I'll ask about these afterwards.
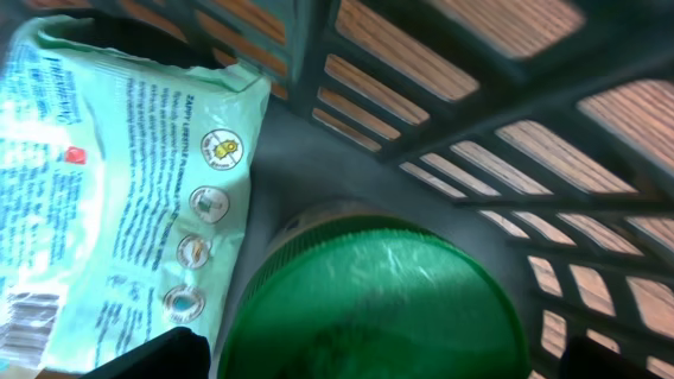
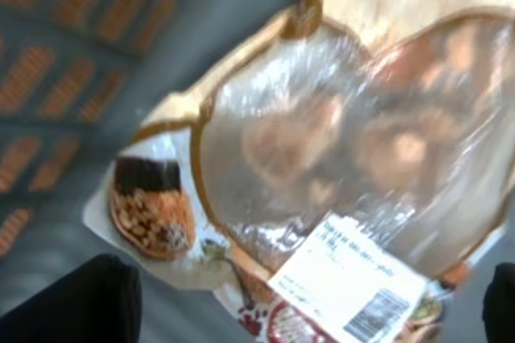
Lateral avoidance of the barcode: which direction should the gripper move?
Left.

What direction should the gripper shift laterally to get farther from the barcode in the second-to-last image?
Right.

